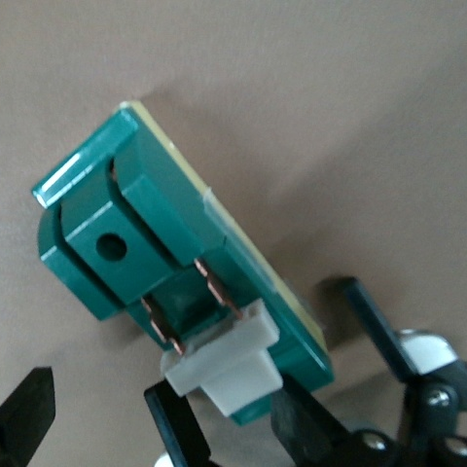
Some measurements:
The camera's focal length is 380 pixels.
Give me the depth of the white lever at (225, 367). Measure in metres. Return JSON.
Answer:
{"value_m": 0.119}
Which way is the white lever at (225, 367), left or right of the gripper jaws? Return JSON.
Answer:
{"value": "right"}
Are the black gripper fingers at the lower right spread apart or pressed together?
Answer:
Spread apart
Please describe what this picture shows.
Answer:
A teal electrical switch-like device with a white handle and copper-coloured metal strips rests on a plain brownish surface, with black gripper fingers near it.
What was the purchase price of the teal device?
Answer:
It cannot be determined from the photo.
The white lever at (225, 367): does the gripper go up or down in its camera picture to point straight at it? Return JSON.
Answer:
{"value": "up"}
